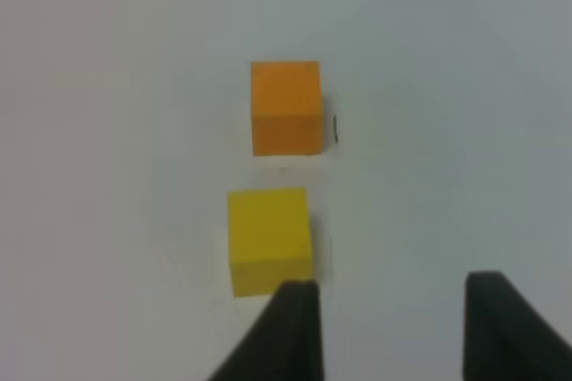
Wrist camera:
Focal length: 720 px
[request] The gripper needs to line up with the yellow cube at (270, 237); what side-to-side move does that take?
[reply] Close to 5 centimeters to the left.
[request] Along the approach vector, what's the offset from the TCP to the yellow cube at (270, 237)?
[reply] About 20 centimeters, forward only.
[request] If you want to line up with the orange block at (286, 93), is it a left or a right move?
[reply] I'd say left.
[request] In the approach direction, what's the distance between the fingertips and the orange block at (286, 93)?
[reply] Roughly 28 centimeters.
